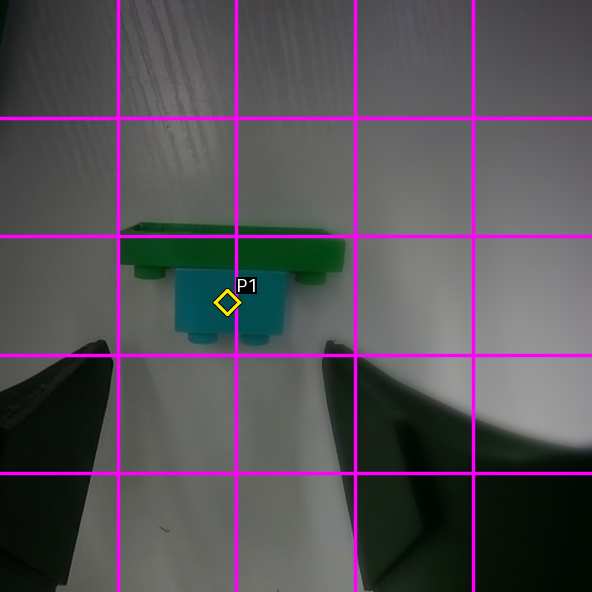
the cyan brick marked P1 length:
3.2 cm.
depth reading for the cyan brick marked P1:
13.9 cm.
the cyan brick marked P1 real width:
1.9 cm.
